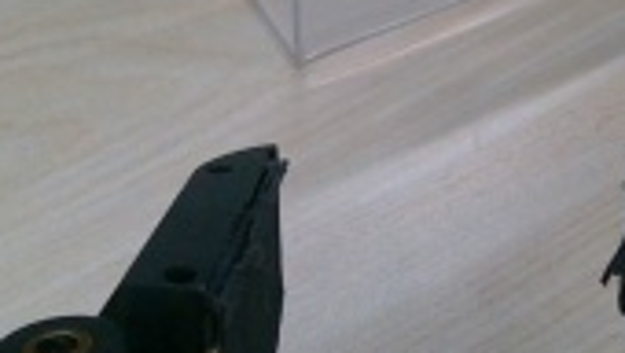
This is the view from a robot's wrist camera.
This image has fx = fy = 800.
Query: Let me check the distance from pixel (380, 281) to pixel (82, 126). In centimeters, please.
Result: Just about 7.4cm.
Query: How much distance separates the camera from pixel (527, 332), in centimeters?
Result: Looks like 15.0cm.
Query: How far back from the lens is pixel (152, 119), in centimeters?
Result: The depth is 18.1cm.
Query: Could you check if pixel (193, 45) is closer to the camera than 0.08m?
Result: No
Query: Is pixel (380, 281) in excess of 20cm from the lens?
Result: No
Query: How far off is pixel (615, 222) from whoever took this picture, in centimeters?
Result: Around 16.3cm.
